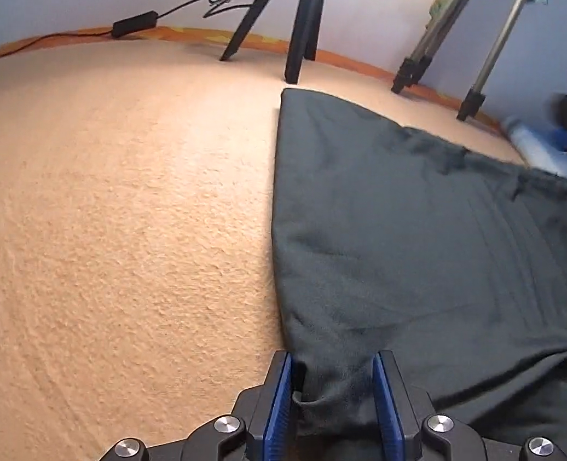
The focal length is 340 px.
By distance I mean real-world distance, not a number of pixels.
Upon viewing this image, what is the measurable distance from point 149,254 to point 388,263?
0.380 feet

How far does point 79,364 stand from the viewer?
107mm

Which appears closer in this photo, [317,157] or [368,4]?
[317,157]

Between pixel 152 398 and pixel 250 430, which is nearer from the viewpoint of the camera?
pixel 250 430

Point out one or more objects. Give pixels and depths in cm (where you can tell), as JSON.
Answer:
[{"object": "peach blanket", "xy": [94, 238], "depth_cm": 15.0}, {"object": "black tripod", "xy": [301, 2], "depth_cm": 25.9}, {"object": "silver tripod", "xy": [507, 42]}]

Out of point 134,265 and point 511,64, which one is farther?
point 511,64

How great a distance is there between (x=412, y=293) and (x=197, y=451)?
122 mm

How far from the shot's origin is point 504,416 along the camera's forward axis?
0.373 ft

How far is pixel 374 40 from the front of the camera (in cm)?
40.4

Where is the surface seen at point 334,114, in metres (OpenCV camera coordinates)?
(0.036, -0.091, 0.248)

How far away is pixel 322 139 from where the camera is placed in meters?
0.219

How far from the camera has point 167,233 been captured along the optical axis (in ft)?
0.529

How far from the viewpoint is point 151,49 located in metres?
0.311

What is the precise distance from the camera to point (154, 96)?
0.247 meters

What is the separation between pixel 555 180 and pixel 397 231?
0.782ft

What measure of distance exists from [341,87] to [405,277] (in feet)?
0.859

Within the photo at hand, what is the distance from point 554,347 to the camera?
0.431 feet

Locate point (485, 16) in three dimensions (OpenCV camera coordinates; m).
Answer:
(0.278, -0.338, 0.361)
